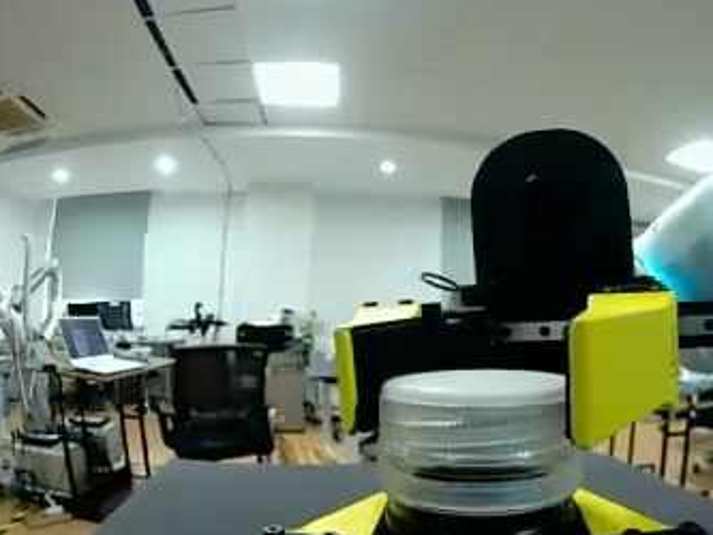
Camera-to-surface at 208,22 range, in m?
1.83 m.

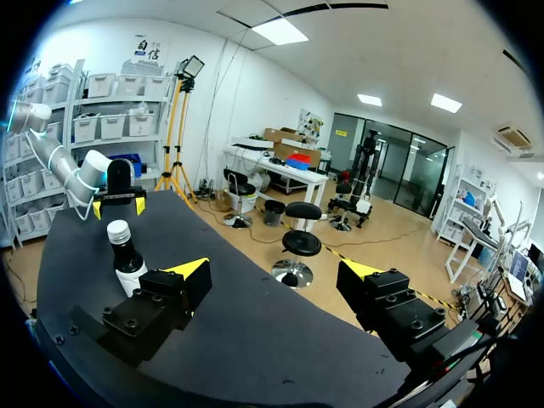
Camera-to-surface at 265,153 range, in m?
2.16 m.

